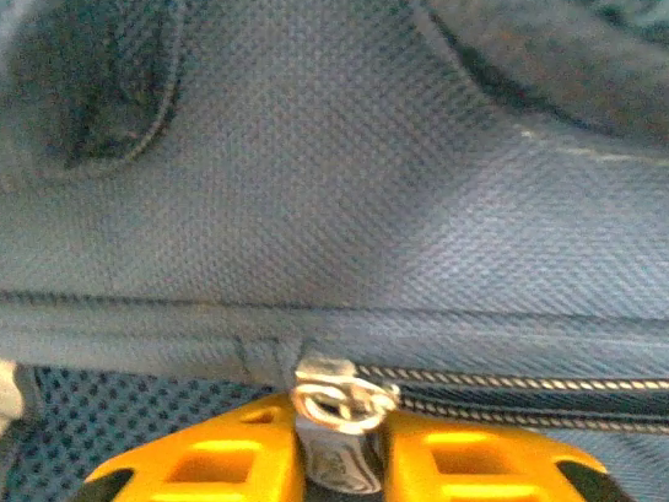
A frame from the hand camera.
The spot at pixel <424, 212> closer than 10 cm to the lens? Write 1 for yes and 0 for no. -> 1
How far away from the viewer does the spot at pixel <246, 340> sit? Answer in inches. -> 2.8 in
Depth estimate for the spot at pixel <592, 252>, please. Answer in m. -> 0.066 m
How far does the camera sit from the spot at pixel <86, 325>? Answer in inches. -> 2.9 in
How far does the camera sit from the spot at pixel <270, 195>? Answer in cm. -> 6.4 cm
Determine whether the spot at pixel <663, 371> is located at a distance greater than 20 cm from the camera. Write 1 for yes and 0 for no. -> 0
